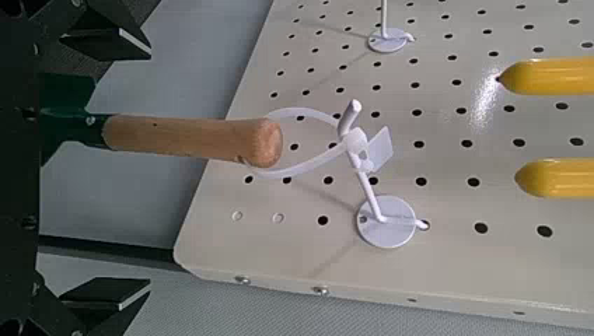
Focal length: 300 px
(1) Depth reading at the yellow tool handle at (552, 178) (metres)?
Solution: about 0.084 m
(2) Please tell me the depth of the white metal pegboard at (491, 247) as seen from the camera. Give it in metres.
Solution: about 0.156 m
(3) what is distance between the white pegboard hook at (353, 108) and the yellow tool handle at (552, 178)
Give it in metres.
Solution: about 0.059 m
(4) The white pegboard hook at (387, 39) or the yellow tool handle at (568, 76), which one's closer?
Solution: the yellow tool handle
